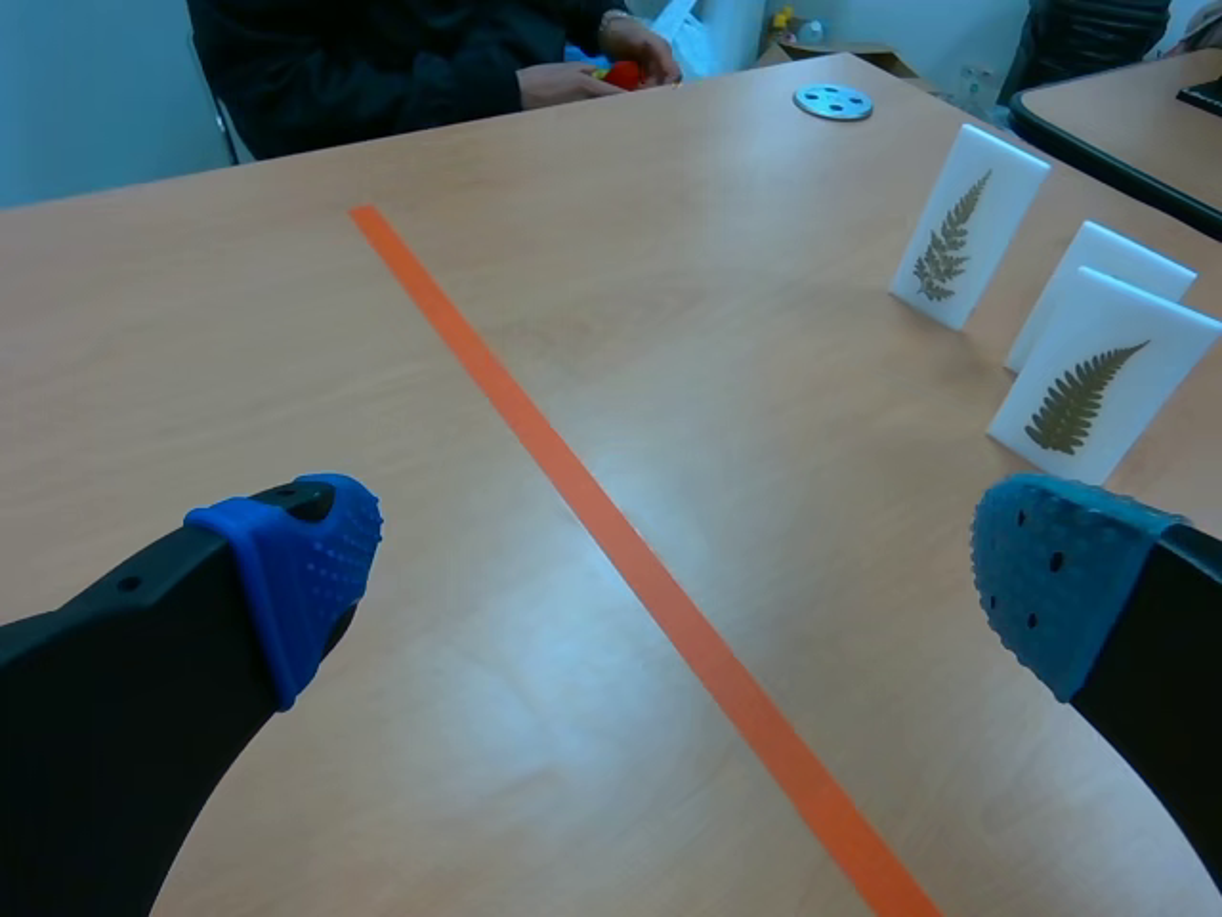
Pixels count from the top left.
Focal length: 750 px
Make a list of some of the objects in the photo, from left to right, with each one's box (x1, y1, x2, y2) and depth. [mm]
orange tape strip: [351, 206, 939, 917]; 280 mm
cardboard box: [756, 40, 936, 94]; 2071 mm
white fern card: [890, 124, 1050, 329]; 434 mm
white fern card: [989, 267, 1222, 485]; 358 mm
black office chair: [1001, 0, 1170, 103]; 1857 mm
white fern card: [1006, 222, 1197, 373]; 402 mm

